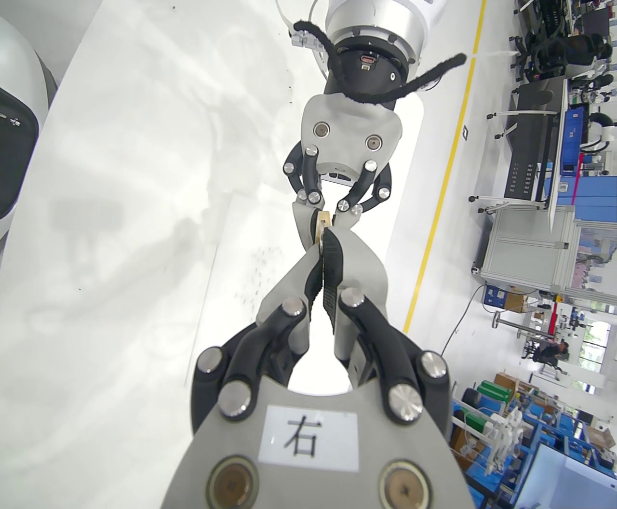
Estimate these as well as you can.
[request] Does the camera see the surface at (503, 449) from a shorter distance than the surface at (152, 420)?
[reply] No
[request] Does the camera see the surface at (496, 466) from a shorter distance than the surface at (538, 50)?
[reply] Yes
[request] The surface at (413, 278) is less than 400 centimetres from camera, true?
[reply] Yes
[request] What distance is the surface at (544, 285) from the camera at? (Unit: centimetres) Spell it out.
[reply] Two hundred twenty-three centimetres
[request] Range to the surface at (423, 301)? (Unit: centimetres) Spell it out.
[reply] Two hundred sixteen centimetres
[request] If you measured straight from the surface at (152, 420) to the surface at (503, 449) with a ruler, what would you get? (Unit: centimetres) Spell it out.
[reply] Three hundred seventeen centimetres
